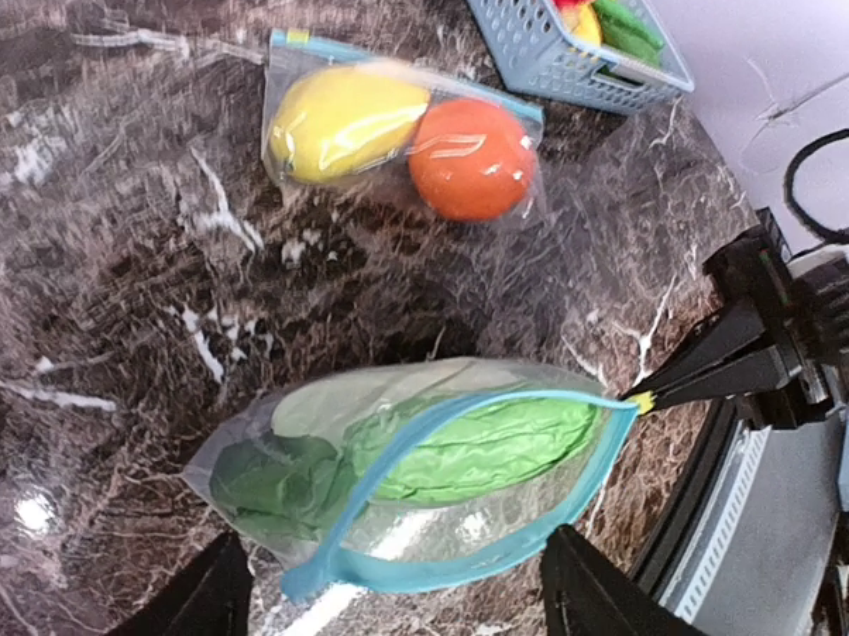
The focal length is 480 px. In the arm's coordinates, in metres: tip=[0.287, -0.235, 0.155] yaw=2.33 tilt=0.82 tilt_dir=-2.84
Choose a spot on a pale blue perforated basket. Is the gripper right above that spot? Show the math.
Pale blue perforated basket: pixel (540, 58)
Spot straight below the gripper: (268, 493)
Error right in the image ~ 0.173 m
Error up in the image ~ 0.296 m
Image right, in the arm's axes = (cos(yaw), sin(yaw)) = (cos(2.33), sin(2.33)) = (-0.688, 0.725)
Image up, in the arm's axes = (-sin(yaw), cos(yaw)) = (-0.725, -0.688)
Move = error right * image right + error up * image up = 0.173 * (-0.688, 0.725) + 0.296 * (-0.725, -0.688) = (-0.334, -0.078) m
New position = tip + move = (0.287, -0.235) + (-0.334, -0.078) = (-0.047, -0.313) m
Length of the move = sqrt((-0.334)**2 + (-0.078)**2) = 0.343 m
Lined up (within 0.02 m)? 0.343 >= 0.02, so no
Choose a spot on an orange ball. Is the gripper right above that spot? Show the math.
Orange ball: pixel (474, 162)
Spot straight below the gripper: (268, 493)
Error right in the image ~ 0.088 m
Error up in the image ~ 0.166 m
Image right, in the arm's axes = (cos(yaw), sin(yaw)) = (cos(2.33), sin(2.33)) = (-0.688, 0.725)
Image up, in the arm's axes = (-sin(yaw), cos(yaw)) = (-0.725, -0.688)
Move = error right * image right + error up * image up = 0.088 * (-0.688, 0.725) + 0.166 * (-0.725, -0.688) = (-0.181, -0.050) m
New position = tip + move = (0.287, -0.235) + (-0.181, -0.050) = (0.106, -0.285) m
Length of the move = sqrt((-0.181)**2 + (-0.050)**2) = 0.188 m
Lined up (within 0.02 m)? 0.188 >= 0.02, so no
